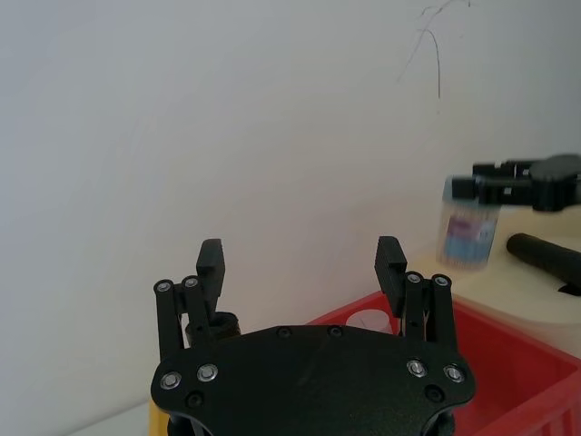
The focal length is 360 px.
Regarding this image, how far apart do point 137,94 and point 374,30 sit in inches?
11.79

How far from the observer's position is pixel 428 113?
520 mm

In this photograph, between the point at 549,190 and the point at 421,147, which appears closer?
the point at 549,190

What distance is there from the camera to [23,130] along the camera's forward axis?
0.34m

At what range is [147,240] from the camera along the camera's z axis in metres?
0.42

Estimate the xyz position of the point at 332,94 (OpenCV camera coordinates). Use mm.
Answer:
(54, -158, 451)

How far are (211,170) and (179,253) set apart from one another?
110 mm

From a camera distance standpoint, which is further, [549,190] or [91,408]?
[91,408]

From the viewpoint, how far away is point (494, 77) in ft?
1.82

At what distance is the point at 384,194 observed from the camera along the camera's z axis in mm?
530

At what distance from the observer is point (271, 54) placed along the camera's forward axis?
40.8cm

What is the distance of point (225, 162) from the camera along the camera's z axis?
42.3 centimetres

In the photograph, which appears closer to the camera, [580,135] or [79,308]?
[79,308]

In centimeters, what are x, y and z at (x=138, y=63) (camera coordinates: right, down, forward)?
(-15.4, -15.9, 36.2)

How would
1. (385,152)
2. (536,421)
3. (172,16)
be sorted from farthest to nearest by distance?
1. (385,152)
2. (172,16)
3. (536,421)

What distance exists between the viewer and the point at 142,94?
0.37 m

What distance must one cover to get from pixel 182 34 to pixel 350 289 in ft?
1.36

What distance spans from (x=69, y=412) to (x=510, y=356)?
49.9 centimetres

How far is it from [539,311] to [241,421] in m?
0.56

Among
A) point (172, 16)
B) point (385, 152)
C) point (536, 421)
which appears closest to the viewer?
point (536, 421)

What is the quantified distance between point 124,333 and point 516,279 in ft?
1.99

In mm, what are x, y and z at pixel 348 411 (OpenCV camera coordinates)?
(16, 51, 94)

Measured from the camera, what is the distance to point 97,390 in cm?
44.6
